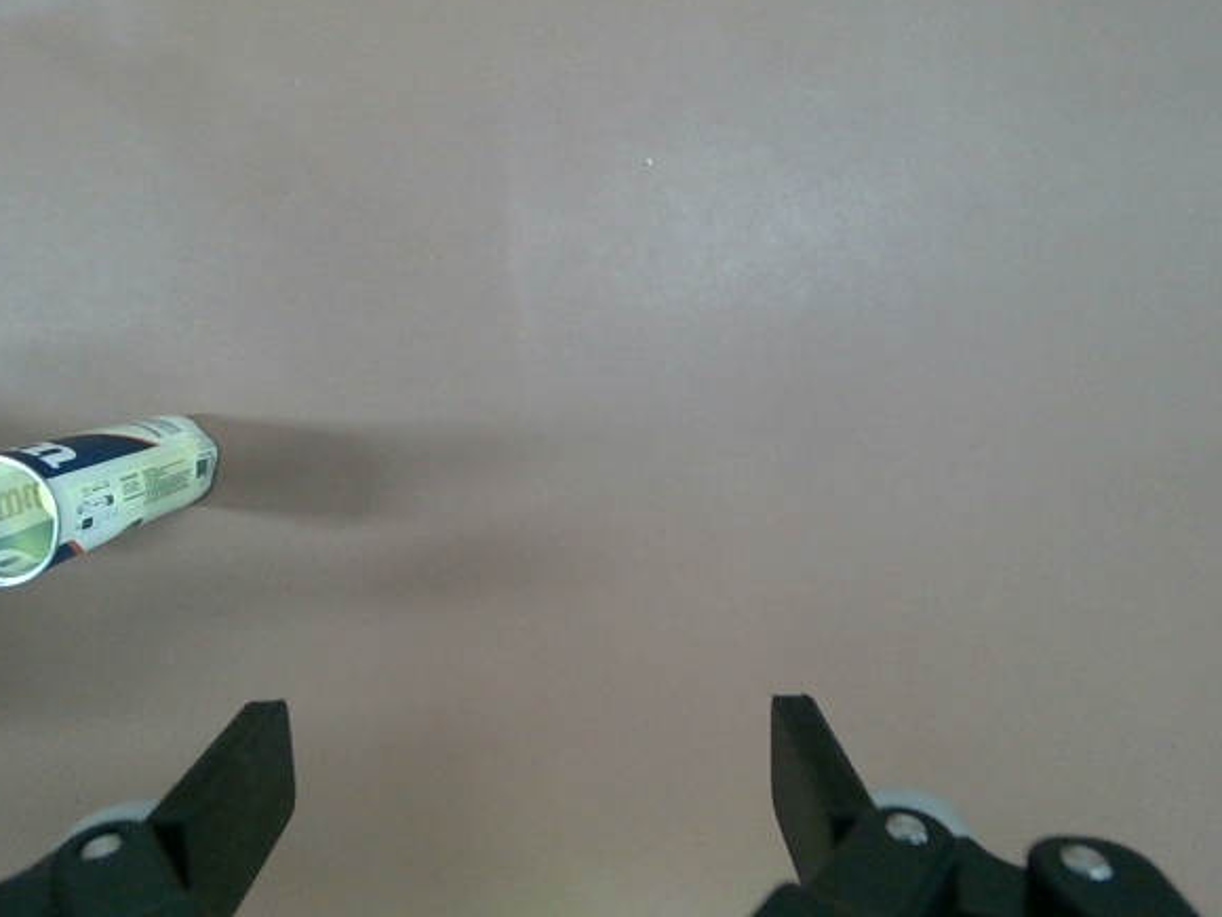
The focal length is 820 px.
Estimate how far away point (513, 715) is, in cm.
67.1
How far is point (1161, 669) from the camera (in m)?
0.660
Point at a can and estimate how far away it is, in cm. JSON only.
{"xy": [66, 498], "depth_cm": 45.6}
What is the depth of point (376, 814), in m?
0.685
